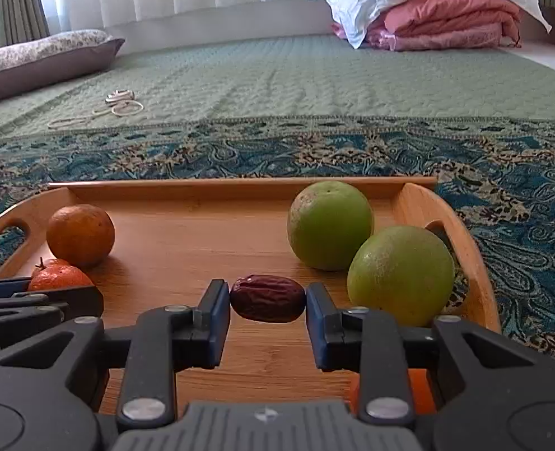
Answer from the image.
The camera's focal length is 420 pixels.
How far is pixel (190,71) from where the picture was taken? Roughly is fine.
Maybe 103 cm.
Camera-wise, pixel (113,197) or pixel (451,270), which is closer?
Closer: pixel (451,270)
What's the range from the camera to pixel (444,348)? Roughly is fine.
About 8 cm.
what depth is pixel (176,166) at
Roughly is fine.
Roughly 46 cm from the viewpoint.
Distance of pixel (160,134) from the lens? Roughly is fine.
The depth is 56 cm.
